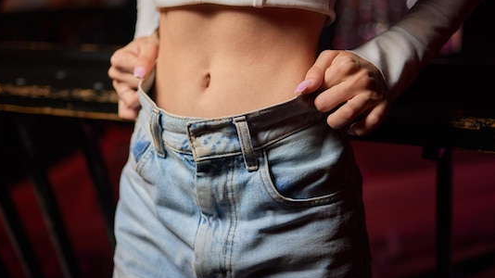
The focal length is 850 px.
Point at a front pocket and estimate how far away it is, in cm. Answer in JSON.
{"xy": [308, 167], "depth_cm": 113.8}
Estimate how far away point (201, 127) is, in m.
1.154
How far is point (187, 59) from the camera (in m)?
1.248
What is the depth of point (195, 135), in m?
1.164
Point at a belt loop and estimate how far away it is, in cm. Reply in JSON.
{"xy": [246, 143], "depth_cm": 113.4}
